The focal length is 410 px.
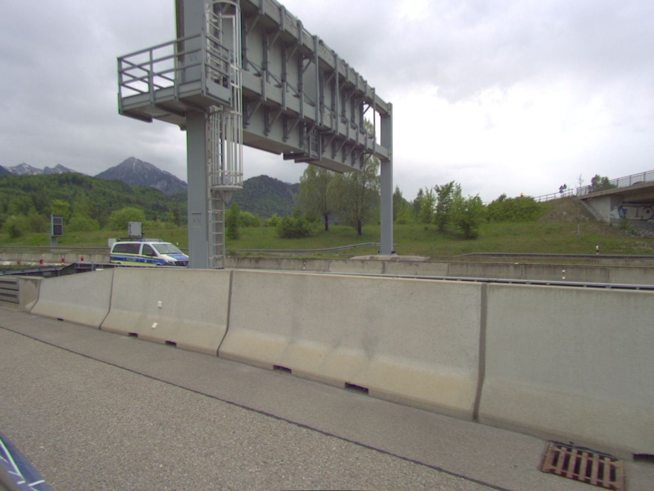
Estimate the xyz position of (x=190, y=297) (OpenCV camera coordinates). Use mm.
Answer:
(-2089, 773, 6245)

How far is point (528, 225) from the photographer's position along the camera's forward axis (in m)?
53.8

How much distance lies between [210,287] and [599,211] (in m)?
62.7

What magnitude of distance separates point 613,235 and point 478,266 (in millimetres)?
37017

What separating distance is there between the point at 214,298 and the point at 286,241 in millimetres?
48306

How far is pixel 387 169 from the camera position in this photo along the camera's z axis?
2356cm

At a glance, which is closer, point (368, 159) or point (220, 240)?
point (220, 240)

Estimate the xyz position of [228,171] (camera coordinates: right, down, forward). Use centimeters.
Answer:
(-234, -172, 970)

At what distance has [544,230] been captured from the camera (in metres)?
51.6

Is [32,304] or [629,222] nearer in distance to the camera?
[32,304]

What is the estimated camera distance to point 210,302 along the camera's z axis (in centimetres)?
593

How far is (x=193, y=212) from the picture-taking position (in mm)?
10276

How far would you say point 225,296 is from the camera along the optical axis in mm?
5760

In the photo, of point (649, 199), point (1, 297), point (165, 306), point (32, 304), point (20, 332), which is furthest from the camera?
point (649, 199)

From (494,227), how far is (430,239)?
35.8 feet

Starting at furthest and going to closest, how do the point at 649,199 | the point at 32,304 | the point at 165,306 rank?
the point at 649,199, the point at 32,304, the point at 165,306

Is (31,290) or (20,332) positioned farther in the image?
(31,290)

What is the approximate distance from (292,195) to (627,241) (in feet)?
132

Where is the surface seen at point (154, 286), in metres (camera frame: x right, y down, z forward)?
(-2.92, 0.68, 6.90)

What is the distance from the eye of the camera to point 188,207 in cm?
1035

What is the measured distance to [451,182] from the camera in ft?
171

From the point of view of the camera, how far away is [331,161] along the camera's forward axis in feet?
59.9

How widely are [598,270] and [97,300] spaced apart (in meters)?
19.8
